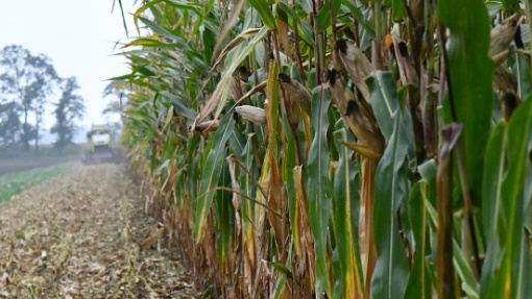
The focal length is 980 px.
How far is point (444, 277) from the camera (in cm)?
236.5
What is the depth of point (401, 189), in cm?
255.5
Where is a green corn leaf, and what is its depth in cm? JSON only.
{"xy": [390, 254], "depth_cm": 257.2}
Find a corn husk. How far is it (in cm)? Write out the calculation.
Position in the image: (353, 65)
Endpoints: (338, 40), (370, 100)
Size in the image = √((370 - 338)² + (100 - 40)²) = 68 px
True size ≈ 19.1 cm
Distance from the camera = focal length × true size / size in the image = 980 × 19.1 / 68 = 275.3 cm
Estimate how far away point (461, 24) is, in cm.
220.6
